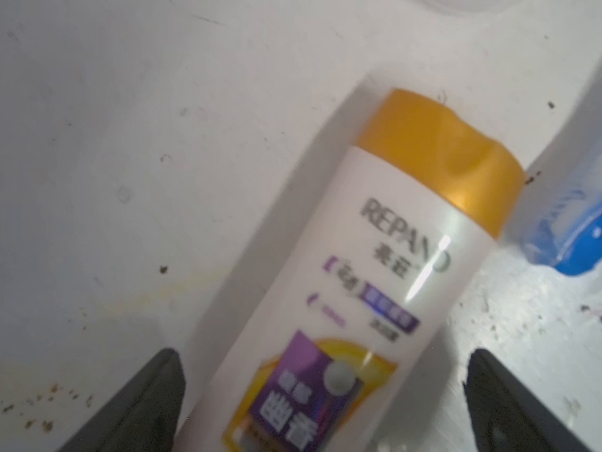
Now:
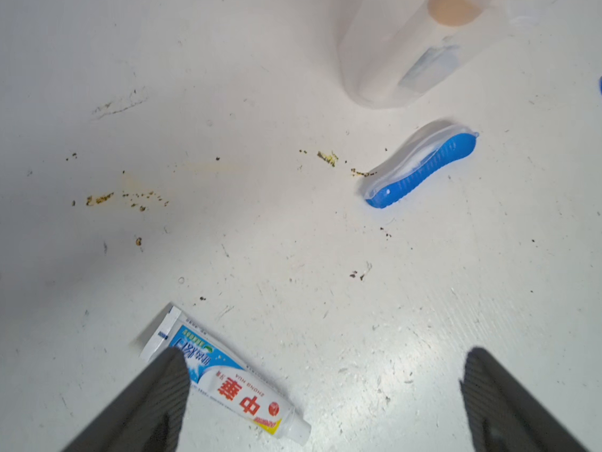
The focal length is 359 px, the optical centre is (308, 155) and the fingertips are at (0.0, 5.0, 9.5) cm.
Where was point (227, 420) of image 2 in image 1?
out of view
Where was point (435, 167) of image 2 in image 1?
out of view
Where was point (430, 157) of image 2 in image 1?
out of view
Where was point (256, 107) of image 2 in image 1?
[211, 116]
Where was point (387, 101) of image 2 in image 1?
out of view
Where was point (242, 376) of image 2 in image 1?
out of view
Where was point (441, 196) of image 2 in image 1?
out of view
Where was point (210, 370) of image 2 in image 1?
out of view
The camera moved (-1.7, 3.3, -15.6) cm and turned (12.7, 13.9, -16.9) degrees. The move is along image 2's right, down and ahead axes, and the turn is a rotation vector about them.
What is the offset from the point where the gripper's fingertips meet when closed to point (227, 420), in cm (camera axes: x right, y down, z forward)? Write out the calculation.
In image 1: out of view, so can't triangulate
Depth ≈ 20.9 cm
Right of the camera ≈ -4.8 cm
Down from the camera ≈ 14.5 cm
From the fingertips = (right, down, depth) - fingertips = (-4.8, 14.5, 20.9) - (0.0, 5.0, 9.5) = (-4.8, 9.5, 11.4) cm
Would closing now pinch that exact spot? no
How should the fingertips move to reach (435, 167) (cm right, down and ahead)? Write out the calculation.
In image 1: out of view, so can't triangulate
Depth ≈ 27.4 cm
Right of the camera = (x - centre x) * depth / focal length = (435 - 308) * 27.4 / 359 = 9.7 cm
Down from the camera = (y - centre y) * depth / focal length = (167 - 155) * 27.4 / 359 = 0.9 cm
From the fingertips = (right, down, depth) - fingertips = (9.7, 0.9, 27.4) - (0.0, 5.0, 9.5) = (9.7, -4.1, 17.9) cm
Would closing now pinch that exact spot? no
